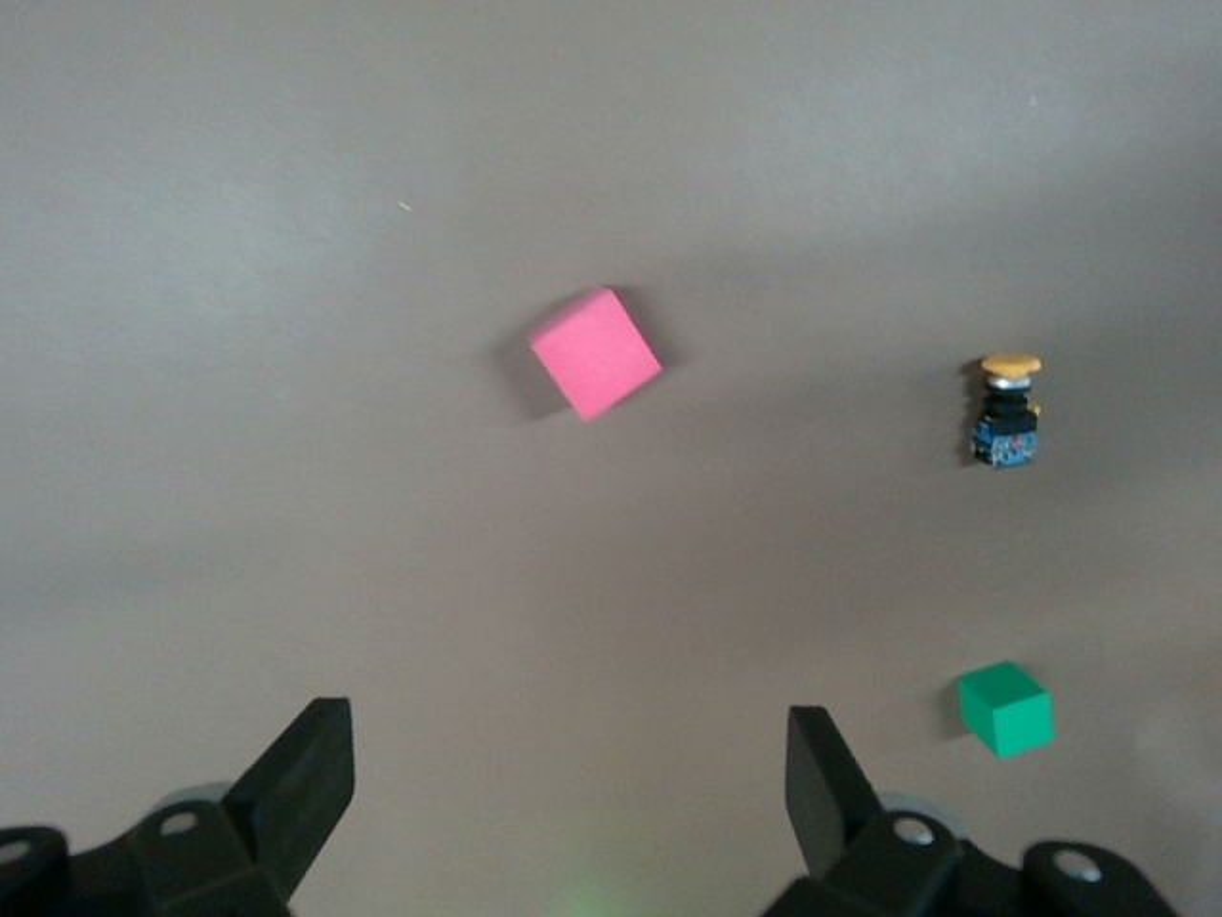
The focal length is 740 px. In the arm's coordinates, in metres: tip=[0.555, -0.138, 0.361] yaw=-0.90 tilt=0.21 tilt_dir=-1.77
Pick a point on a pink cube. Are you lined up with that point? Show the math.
Pink cube: pixel (592, 348)
Where the gripper would land: (530, 428)
Error right in the image ≈ 0.039 m
Error up in the image ≈ 0.059 m
Image right, in the arm's axes = (cos(yaw), sin(yaw)) = (cos(-0.90), sin(-0.90)) = (0.622, -0.783)
Image up, in the arm's axes = (-sin(yaw), cos(yaw)) = (0.783, 0.622)
Move = error right × image right + error up × image up = 0.039 × (0.622, -0.783) + 0.059 × (0.783, 0.622) = (0.070, 0.006) m
Target = tip + move = (0.555, -0.138) + (0.070, 0.006) = (0.625, -0.132) m
Distance to move = √(0.070² + 0.006²) = 0.070 m
Lined up (within 0.02 m)? 0.070 ≥ 0.02, so no
